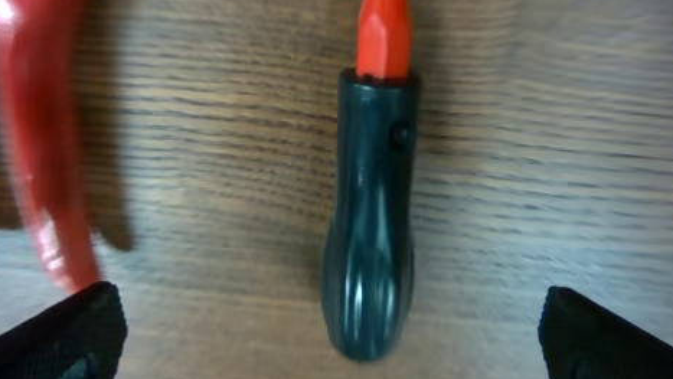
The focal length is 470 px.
<question>Sideways distance, fingertips to the black-and-orange screwdriver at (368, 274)? Roughly is fine.</question>
<answer>8mm right</answer>
